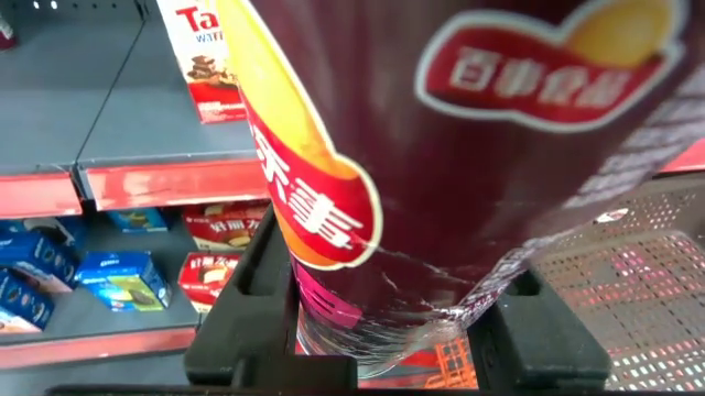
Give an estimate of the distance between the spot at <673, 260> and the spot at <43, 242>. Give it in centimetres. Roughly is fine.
approx 94 cm
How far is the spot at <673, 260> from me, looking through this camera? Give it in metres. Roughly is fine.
Around 0.45 m.
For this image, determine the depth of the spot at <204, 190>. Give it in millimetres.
Close to 363 mm.
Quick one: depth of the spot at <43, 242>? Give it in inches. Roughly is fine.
Roughly 24 in from the viewpoint.
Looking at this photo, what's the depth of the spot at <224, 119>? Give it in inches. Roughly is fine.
15 in or so.
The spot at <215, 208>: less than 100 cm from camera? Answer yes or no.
yes
